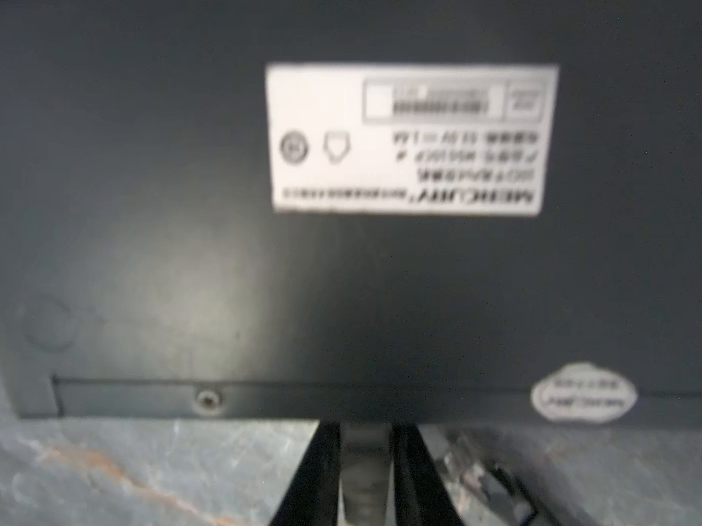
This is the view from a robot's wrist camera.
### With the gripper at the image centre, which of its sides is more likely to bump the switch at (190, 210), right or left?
Left

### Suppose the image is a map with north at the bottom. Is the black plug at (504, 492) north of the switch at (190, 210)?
Yes

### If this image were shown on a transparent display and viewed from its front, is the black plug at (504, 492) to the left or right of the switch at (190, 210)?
Right

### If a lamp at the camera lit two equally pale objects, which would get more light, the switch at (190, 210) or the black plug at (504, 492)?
The switch

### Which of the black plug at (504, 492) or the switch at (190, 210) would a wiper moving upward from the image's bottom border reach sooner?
The black plug

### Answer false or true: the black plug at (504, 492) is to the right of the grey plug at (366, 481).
True

